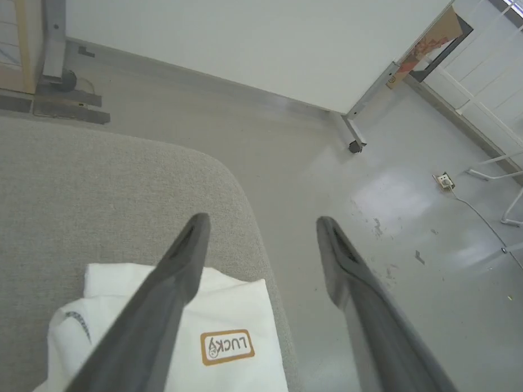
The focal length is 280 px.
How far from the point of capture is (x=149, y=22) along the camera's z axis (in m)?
0.78

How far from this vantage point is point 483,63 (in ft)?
8.59

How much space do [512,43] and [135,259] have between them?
3526 millimetres

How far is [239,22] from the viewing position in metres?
0.85

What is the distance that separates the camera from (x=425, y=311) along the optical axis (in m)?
1.02

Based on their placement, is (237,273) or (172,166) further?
(172,166)

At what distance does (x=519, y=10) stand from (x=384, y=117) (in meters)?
1.72

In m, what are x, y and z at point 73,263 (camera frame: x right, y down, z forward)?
(-0.155, 0.056, 0.221)

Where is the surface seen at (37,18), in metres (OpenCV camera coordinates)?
(-0.530, -0.419, 0.609)

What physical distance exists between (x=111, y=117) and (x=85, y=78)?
0.585 feet

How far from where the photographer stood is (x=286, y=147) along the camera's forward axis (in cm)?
116.3

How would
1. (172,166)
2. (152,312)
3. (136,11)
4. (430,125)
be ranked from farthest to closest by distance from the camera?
(430,125) > (136,11) > (172,166) > (152,312)

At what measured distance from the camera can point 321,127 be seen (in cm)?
141.5

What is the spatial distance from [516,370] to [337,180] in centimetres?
103.6

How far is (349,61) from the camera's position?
1.09m

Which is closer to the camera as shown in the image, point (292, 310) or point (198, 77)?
point (292, 310)

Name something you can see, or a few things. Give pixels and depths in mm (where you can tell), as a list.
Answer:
- crumpled garment (241, 304)
- bench (3, 191): 223 mm

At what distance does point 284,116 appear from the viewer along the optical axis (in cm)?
129.4
